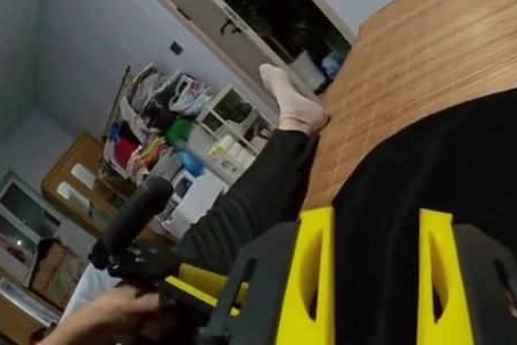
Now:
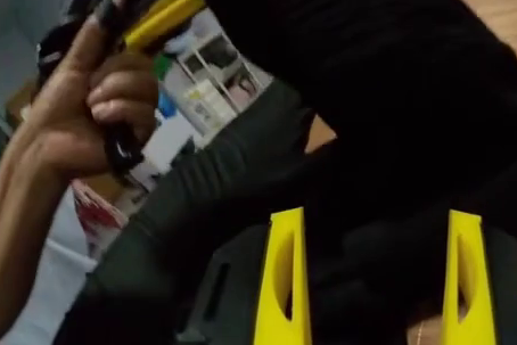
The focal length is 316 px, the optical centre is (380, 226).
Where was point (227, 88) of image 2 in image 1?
[247, 139]
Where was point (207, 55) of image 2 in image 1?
[223, 111]
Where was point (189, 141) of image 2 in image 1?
[219, 195]
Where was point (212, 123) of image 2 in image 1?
[237, 172]
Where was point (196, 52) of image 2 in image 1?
[212, 111]
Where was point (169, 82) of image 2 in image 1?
[192, 142]
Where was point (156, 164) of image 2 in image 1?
[192, 220]
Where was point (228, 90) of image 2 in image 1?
[248, 141]
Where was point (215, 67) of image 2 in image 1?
[233, 122]
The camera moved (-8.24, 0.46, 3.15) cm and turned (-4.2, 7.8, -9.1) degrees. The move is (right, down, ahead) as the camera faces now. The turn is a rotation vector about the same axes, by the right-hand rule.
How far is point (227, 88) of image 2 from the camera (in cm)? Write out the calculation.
Match in image 1: (247, 139)
Lens distortion: too large to triangulate
Depth by eye ~ 246.5 cm
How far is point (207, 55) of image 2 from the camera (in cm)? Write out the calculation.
Match in image 1: (223, 111)
Lens distortion: too large to triangulate
Depth by eye ~ 227.0 cm
